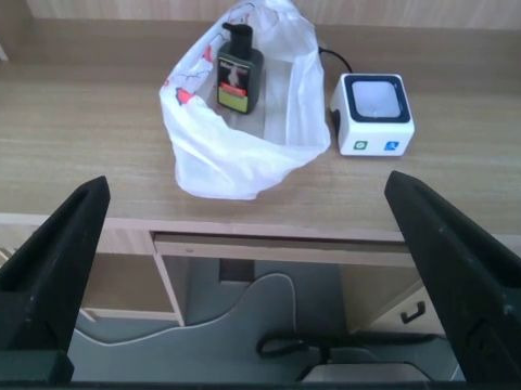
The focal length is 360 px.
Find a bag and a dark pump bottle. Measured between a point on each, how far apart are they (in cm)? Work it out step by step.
Bag: pixel (236, 160), depth ≈ 44.6 cm
Dark pump bottle: pixel (240, 59), depth ≈ 51.7 cm
Difference across the image ≈ 15.5 cm
Depth difference = 51.7 − 44.6 = 7.1 cm
Straight-line distance = √(difference across the image² + depth difference²) = √(15.5² + 7.1²) = 17.0 cm
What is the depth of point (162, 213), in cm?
48.8
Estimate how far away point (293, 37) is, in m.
0.58
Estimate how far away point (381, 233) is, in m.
0.48
